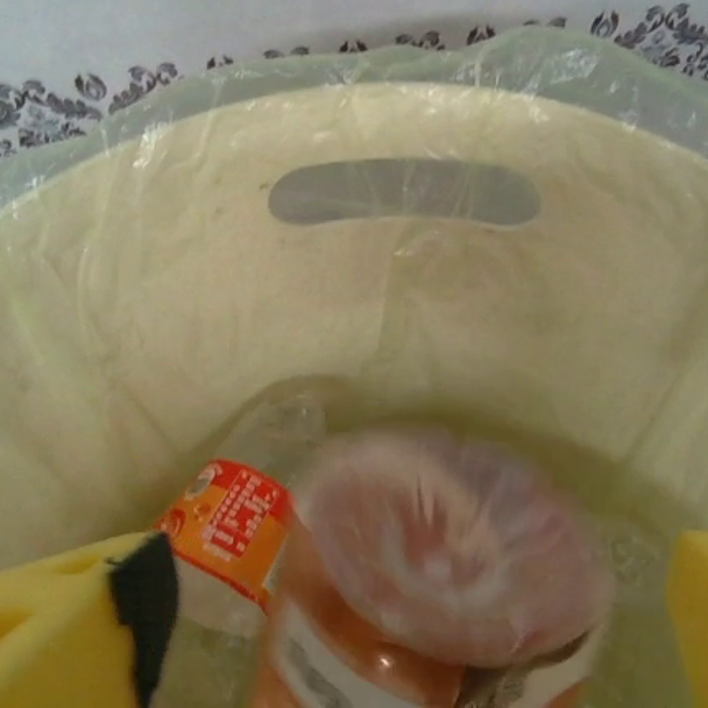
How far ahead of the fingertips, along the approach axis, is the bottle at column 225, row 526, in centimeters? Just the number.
11.0
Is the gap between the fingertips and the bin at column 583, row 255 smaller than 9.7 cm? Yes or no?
no
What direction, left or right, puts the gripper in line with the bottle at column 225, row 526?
left
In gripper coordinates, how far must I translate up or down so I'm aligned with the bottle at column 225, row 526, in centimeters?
9.7 down
